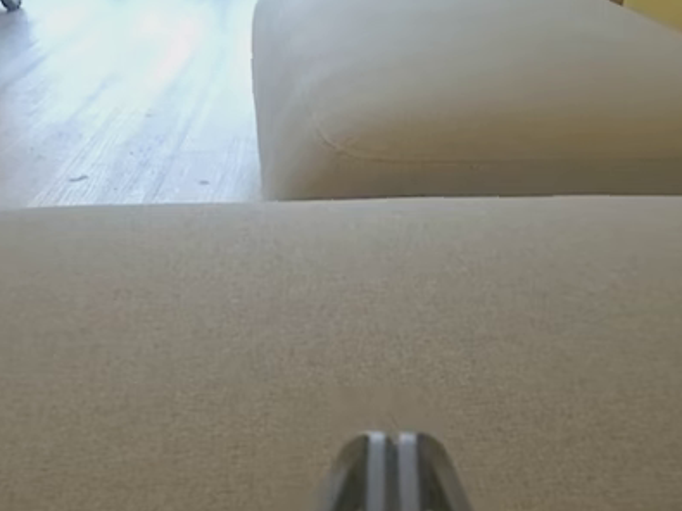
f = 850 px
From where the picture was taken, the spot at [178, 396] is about 32.5 cm away.
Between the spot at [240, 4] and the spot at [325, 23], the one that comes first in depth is the spot at [325, 23].
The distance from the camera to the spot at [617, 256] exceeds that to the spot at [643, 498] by 16.5 cm.
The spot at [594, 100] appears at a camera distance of 81.0 cm.
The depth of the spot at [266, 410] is 31.4 cm.
